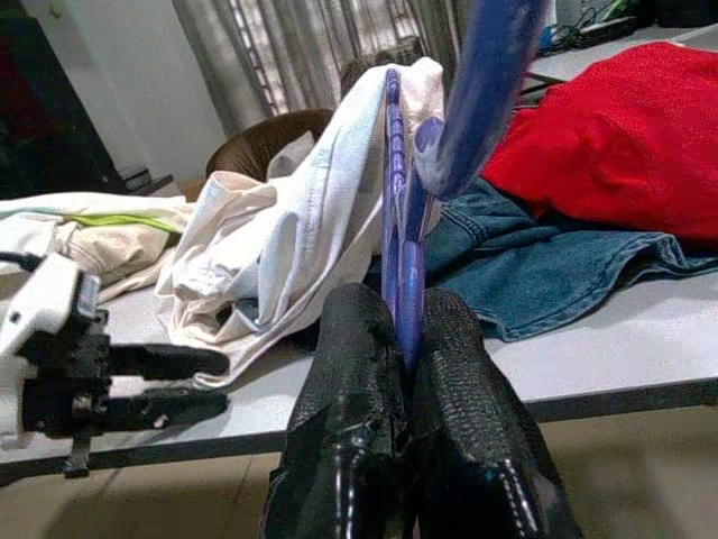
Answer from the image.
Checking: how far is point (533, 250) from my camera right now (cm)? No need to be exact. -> Roughly 34 cm.
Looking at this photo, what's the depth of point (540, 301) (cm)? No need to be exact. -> Roughly 29 cm.
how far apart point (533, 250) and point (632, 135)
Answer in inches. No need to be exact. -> Roughly 4 in.
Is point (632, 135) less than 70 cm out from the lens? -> Yes.
